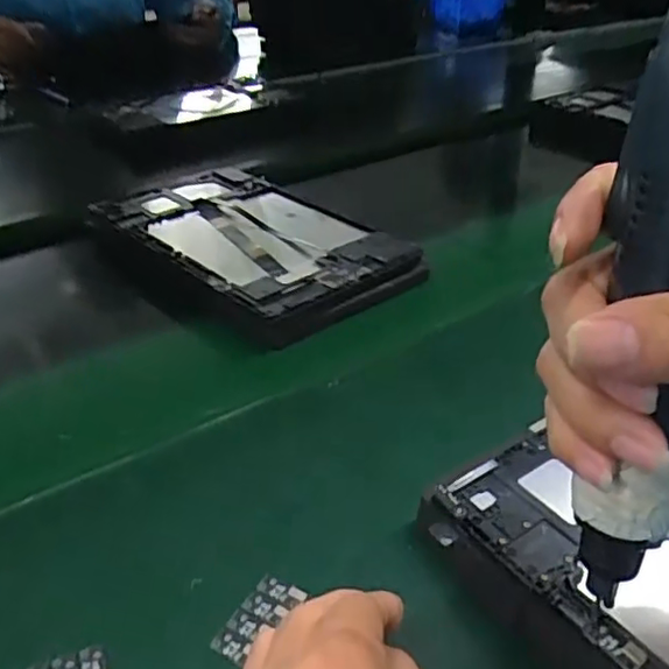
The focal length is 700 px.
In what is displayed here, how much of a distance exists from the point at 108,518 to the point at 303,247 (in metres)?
0.255

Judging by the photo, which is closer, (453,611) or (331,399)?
(453,611)

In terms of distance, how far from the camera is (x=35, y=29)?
93.1 cm

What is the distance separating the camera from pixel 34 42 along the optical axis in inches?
35.69

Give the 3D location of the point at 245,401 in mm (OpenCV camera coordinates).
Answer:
(-51, 38, 399)

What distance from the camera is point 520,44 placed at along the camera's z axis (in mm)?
1094

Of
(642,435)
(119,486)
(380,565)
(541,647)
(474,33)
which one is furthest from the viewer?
(474,33)

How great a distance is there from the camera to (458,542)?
29.4cm

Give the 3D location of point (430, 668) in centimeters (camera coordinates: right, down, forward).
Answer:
(3.7, 12.9, 27.0)

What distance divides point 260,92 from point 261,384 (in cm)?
53.3

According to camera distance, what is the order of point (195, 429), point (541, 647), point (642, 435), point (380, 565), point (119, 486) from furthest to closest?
1. point (195, 429)
2. point (119, 486)
3. point (380, 565)
4. point (541, 647)
5. point (642, 435)

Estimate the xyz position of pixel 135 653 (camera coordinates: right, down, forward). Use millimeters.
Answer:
(-78, 125, 275)

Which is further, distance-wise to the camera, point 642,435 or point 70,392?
point 70,392

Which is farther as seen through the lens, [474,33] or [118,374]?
[474,33]

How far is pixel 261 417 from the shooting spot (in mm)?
397

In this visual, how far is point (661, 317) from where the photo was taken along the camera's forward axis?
0.183m

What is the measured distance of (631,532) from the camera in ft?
0.718

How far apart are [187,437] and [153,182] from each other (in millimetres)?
453

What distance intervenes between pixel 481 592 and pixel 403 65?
2.976 feet

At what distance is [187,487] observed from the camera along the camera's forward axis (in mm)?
355

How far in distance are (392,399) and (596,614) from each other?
0.187 metres

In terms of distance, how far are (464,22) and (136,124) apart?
0.702 metres

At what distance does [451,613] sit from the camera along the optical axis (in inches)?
10.95
